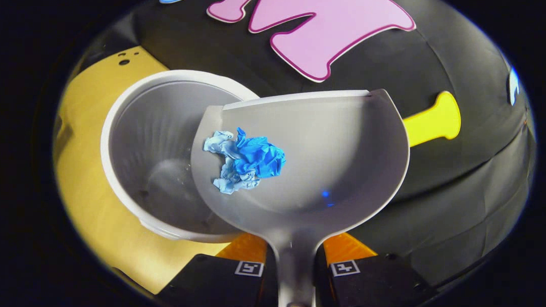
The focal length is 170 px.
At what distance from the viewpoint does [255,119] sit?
165mm

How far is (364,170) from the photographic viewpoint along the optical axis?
12.7 cm

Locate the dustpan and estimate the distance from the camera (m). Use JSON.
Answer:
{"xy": [302, 167], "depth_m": 0.145}

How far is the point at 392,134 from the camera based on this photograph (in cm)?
11.4

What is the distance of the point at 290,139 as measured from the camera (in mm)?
153

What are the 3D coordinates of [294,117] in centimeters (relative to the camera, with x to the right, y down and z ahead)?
(2.0, -4.0, 15.4)

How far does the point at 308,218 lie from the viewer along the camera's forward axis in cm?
12.1

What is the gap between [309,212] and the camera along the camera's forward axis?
129mm

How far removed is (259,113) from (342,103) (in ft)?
0.280

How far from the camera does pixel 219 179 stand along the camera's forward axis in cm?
14.6

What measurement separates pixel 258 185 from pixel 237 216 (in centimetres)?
4.2

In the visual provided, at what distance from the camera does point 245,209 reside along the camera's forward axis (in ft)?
0.434

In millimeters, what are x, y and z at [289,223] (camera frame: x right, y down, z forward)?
(12, 65, 120)

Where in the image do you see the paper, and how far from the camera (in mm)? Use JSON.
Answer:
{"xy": [245, 159], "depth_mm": 152}

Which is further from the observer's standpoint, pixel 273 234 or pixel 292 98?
pixel 292 98

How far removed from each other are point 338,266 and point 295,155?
112mm

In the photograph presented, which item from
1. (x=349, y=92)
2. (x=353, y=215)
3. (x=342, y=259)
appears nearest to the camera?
(x=342, y=259)

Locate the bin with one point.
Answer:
[135, 167]

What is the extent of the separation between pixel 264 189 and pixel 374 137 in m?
0.118

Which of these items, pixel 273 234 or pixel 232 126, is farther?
pixel 232 126
